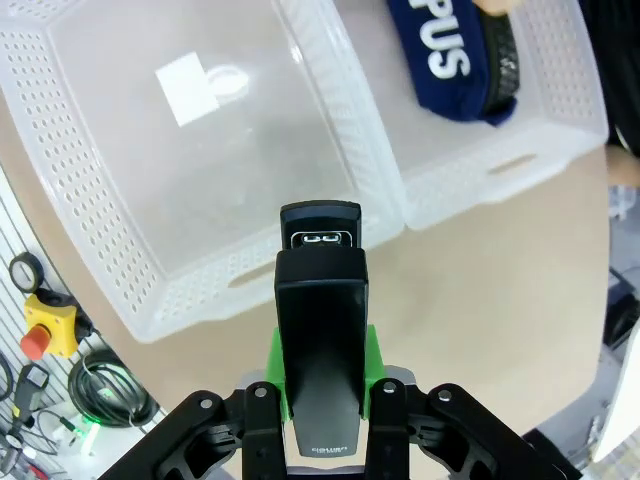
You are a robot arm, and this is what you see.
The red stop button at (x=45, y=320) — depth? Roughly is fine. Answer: About 39 cm from the camera.
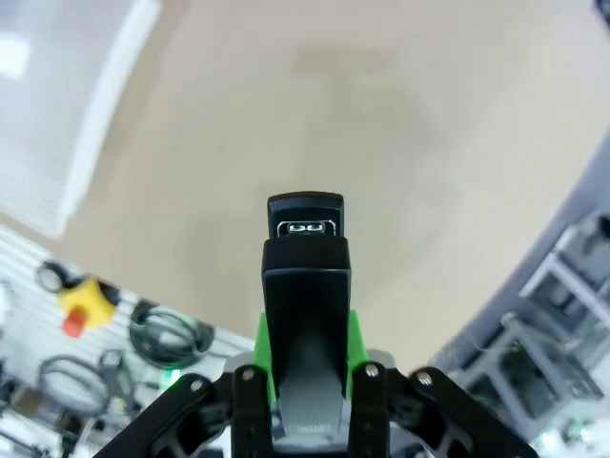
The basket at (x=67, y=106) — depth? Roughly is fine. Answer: About 25 cm from the camera.
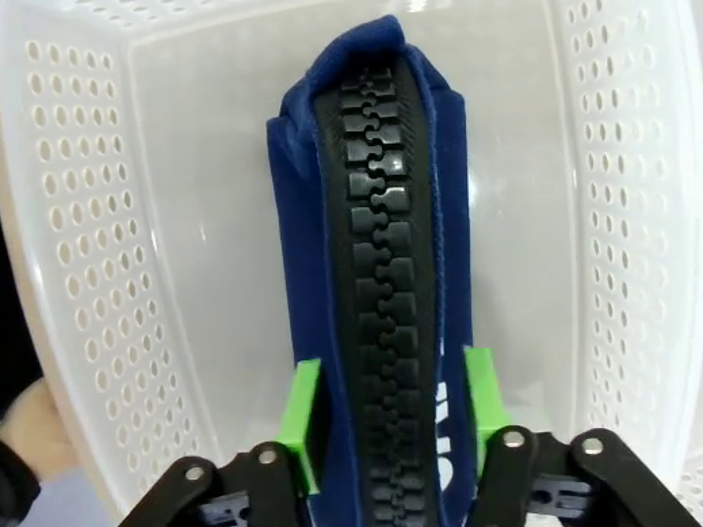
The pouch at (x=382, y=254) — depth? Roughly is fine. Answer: About 12 cm from the camera.
